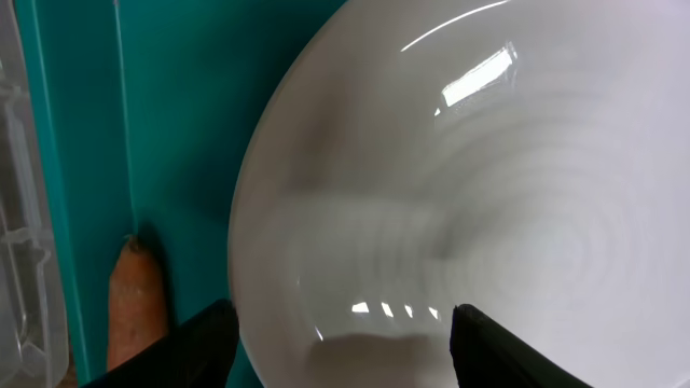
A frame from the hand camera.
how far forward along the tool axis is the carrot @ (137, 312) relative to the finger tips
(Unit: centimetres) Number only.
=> 1.2
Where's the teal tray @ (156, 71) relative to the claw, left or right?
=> left
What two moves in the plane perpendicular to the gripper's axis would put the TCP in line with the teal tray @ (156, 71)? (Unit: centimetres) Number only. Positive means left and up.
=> (5.5, 6.0)
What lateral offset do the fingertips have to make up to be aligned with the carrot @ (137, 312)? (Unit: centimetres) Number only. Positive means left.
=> 6.6
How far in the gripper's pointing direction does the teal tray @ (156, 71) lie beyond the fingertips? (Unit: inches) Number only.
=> 1.5
